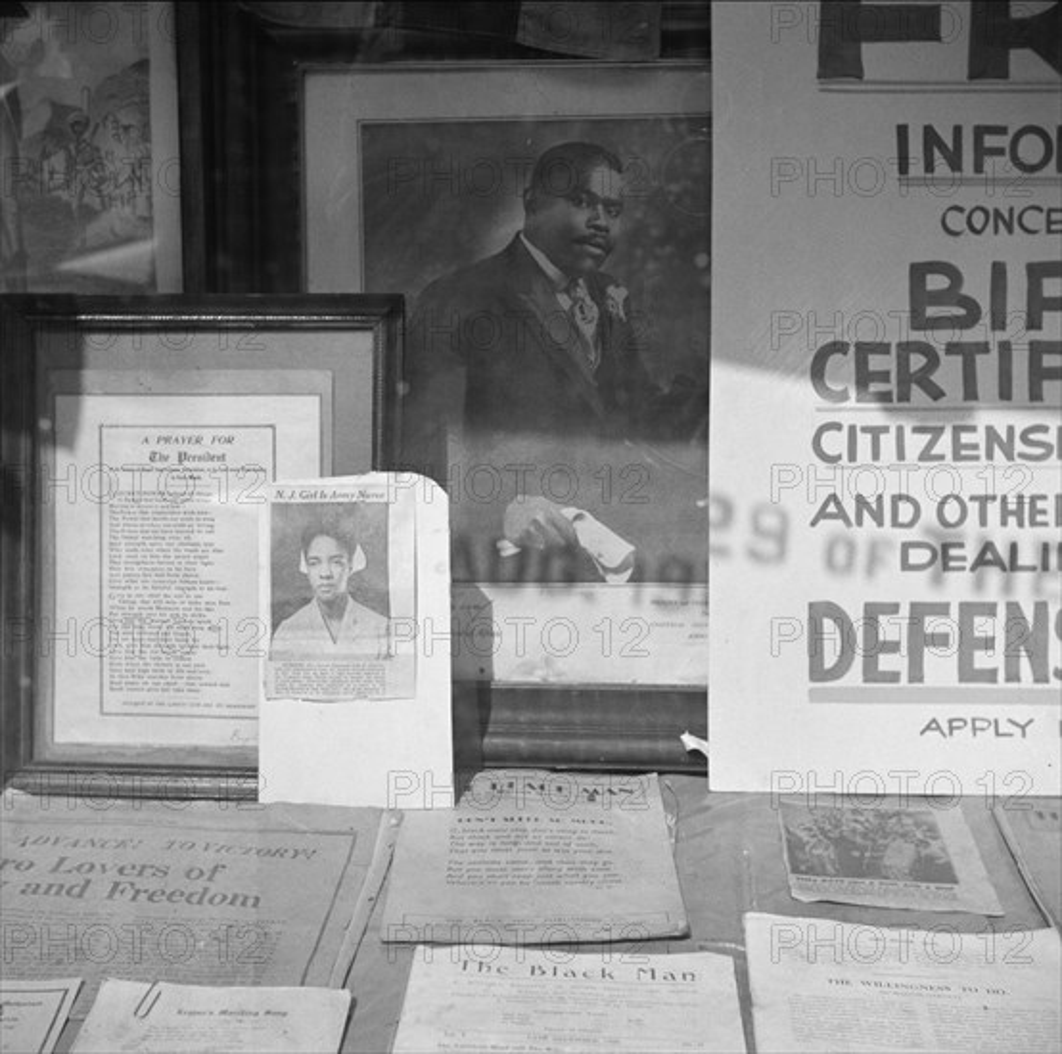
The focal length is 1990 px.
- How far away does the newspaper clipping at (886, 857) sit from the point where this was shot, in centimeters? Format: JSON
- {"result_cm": 138.1}
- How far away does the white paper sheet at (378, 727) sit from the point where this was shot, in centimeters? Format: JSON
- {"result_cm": 143.9}
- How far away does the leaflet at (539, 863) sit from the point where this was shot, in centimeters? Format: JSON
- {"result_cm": 137.3}
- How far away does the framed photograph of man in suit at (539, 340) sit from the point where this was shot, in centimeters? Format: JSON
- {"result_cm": 152.2}
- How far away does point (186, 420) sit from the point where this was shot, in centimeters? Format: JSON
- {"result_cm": 148.1}
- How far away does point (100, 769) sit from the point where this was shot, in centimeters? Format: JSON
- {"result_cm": 147.5}
